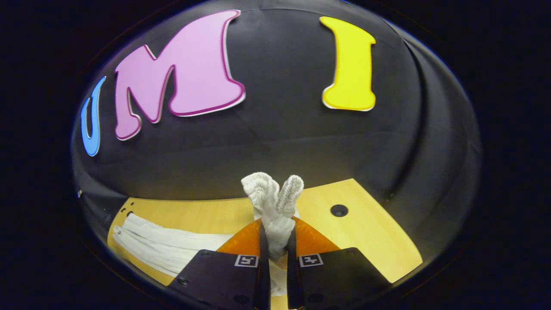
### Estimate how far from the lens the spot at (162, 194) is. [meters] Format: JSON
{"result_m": 0.356}

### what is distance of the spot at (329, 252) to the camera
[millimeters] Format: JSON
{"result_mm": 63}

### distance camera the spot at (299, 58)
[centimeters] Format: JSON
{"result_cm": 20.4}

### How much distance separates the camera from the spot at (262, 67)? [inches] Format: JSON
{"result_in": 8.2}

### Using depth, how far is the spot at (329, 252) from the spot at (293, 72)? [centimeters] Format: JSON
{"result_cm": 30.7}

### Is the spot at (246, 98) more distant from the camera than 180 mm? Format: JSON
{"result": true}

